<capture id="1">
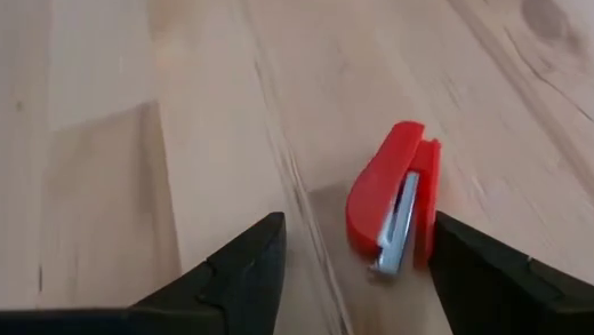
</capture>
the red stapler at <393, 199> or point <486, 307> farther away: the red stapler at <393, 199>
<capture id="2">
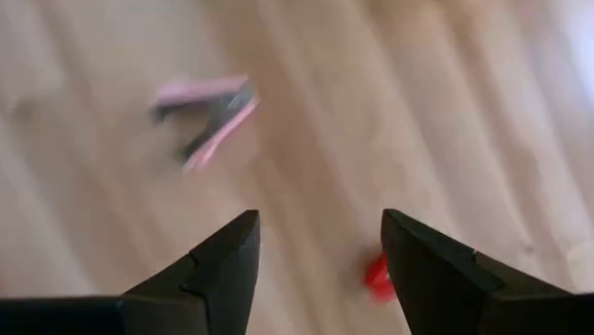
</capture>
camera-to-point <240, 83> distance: 20 cm
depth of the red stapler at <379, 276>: 21 cm
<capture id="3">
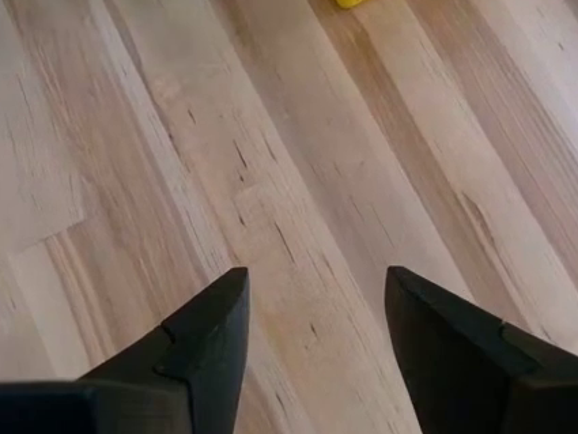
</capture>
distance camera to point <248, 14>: 21 cm
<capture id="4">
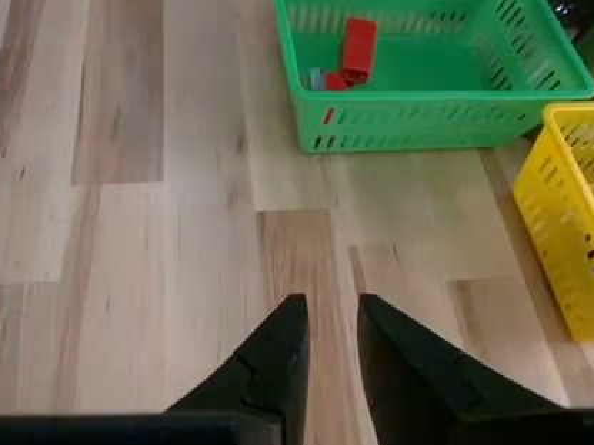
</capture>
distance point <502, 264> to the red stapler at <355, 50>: 14 cm
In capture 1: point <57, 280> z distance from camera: 13 cm
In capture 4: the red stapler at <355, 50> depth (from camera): 27 cm
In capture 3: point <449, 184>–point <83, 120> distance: 17 cm
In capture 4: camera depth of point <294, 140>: 26 cm
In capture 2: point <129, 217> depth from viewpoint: 20 cm
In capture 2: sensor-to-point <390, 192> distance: 21 cm
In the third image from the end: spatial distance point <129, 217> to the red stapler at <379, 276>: 16 cm
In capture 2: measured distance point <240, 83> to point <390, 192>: 12 cm
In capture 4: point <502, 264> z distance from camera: 24 cm
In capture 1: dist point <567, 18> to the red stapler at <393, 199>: 11 cm
